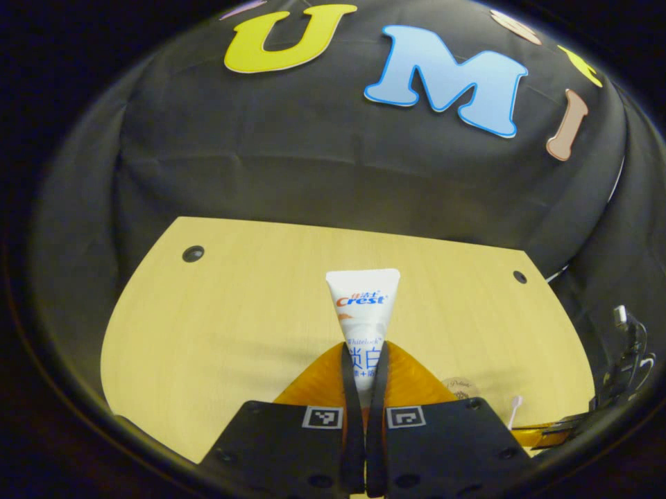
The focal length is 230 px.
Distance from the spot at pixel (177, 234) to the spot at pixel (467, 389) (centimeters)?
I'd say 81.9 cm.
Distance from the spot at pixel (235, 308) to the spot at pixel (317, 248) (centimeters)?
I'd say 25.2 cm.
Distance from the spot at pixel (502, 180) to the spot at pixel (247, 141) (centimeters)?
I'd say 70.9 cm.
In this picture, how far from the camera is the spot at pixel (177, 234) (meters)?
The camera is 0.536 m from the spot at pixel (177, 234).
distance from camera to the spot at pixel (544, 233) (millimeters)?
The camera is 564 mm from the spot at pixel (544, 233).
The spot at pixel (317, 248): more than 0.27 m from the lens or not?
yes
